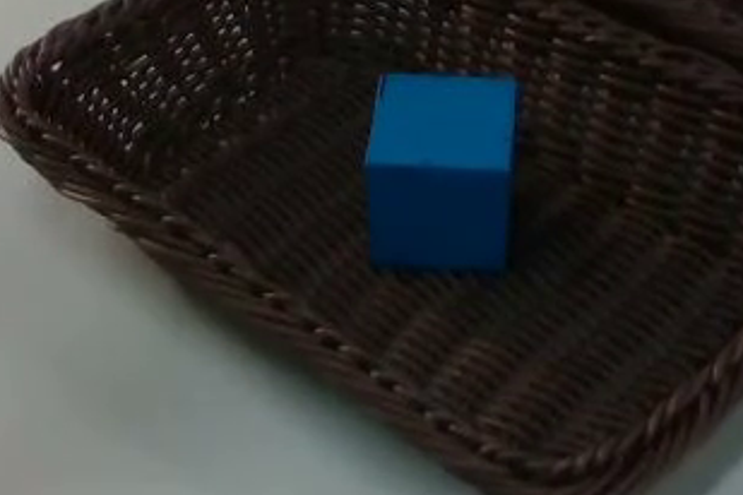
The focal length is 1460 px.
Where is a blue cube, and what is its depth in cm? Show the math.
Location: (443, 130)
Endpoints: (435, 267), (443, 75)
Span in the image = sqrt((443 - 435)^2 + (267 - 75)^2) = 192 px
Physical span: about 6.9 cm
Depth = focal length * physical span / span in the image = 1460 * 6.9 / 192 = 52.5 cm
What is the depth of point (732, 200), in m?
0.526
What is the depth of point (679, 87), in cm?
52.5
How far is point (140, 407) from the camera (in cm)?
51.7
